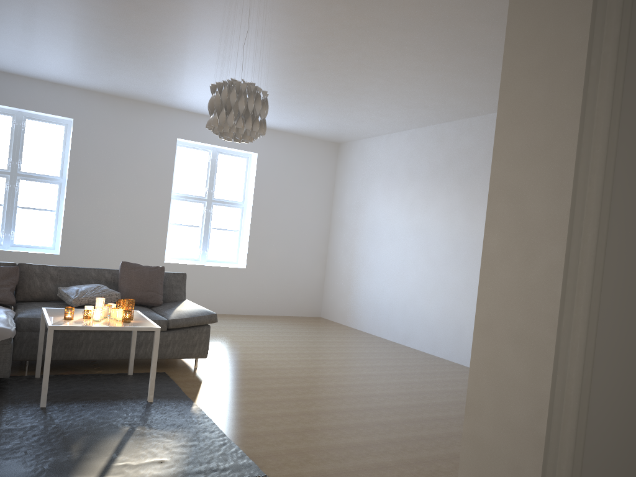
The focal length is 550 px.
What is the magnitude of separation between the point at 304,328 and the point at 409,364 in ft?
6.57

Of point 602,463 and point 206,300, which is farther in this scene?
point 206,300

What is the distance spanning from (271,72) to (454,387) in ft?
11.3

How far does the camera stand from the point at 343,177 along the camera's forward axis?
28.2 ft

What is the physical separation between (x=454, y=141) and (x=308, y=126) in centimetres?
218

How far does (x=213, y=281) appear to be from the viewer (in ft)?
26.0

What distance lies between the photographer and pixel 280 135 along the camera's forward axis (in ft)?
27.2

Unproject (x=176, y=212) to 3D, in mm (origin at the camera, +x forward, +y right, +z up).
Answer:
(7846, -2022, 491)

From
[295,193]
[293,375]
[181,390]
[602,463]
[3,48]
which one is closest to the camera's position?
[602,463]

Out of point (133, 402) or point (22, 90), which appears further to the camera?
point (22, 90)

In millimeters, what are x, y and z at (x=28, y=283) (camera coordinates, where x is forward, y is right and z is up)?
(4693, -2469, -310)

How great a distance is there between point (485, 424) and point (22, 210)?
23.9 ft

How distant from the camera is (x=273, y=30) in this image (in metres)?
4.31

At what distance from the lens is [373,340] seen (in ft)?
23.3

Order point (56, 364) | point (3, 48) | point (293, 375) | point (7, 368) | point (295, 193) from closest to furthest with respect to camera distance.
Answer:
point (7, 368) → point (56, 364) → point (293, 375) → point (3, 48) → point (295, 193)

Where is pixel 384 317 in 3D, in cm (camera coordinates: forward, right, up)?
(739, 89, -94)

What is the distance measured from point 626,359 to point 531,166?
312mm

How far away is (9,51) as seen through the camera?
561 cm

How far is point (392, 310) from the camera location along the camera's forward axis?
23.8ft

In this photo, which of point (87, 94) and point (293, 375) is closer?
point (293, 375)

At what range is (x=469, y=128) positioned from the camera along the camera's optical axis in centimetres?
632

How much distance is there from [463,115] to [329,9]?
115 inches

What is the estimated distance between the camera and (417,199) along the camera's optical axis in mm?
7006
